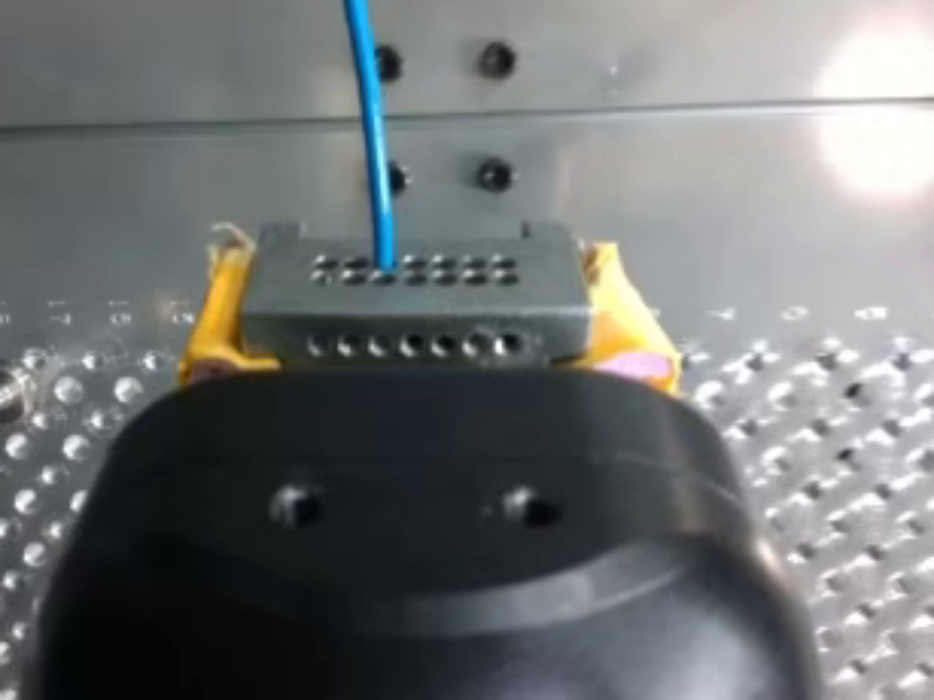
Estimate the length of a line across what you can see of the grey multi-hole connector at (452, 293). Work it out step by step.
Real size ≈ 4.2 cm
Edges: (247, 293), (585, 293)
Size in the image = 585 − 247 = 338 px
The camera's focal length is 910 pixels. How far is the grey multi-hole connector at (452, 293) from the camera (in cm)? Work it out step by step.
Distance = focal length × real size / size in the image = 910 × 4.2 / 338 = 11.3 cm
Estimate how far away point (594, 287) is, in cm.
12.3
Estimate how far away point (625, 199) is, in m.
0.25
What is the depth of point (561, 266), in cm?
11.9
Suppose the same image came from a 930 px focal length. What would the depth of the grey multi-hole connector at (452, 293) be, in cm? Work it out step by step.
Distance = focal length × real size / size in the image = 930 × 4.2 / 338 = 11.6 cm
